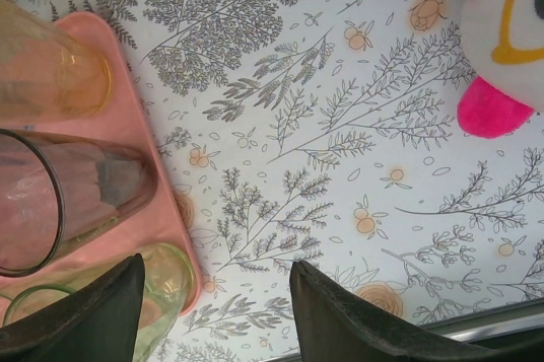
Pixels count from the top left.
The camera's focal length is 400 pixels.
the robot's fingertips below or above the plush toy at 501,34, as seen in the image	below
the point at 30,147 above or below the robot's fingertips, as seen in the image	above
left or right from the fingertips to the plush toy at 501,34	right
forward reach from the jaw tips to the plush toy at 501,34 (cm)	12.3
